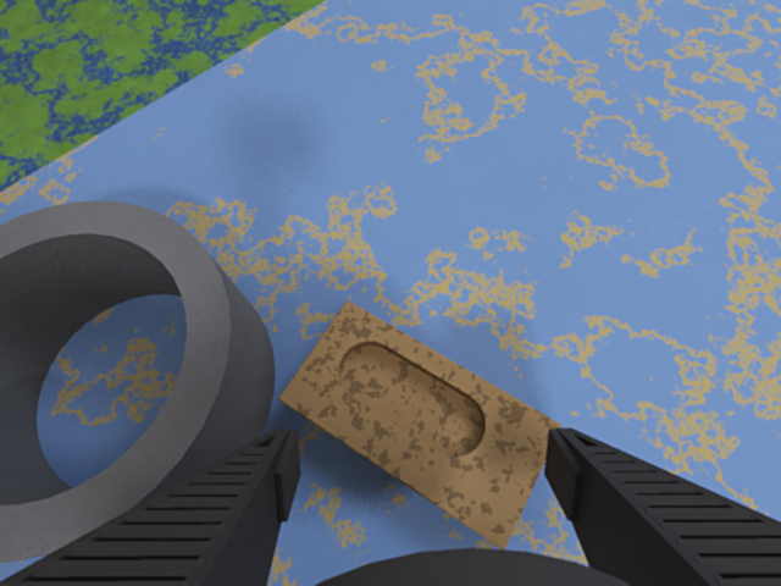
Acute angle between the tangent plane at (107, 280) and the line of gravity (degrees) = 0
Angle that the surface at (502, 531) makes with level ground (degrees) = 0
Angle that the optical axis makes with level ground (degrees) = 67
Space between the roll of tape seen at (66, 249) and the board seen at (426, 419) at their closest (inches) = 0.2
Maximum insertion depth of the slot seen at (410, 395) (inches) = 0.2
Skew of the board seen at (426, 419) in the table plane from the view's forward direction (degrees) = 55
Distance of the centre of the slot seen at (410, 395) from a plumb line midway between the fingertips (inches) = 0.8
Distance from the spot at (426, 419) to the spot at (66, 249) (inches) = 5.1
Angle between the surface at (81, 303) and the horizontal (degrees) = 90
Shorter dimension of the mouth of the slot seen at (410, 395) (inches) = 0.8
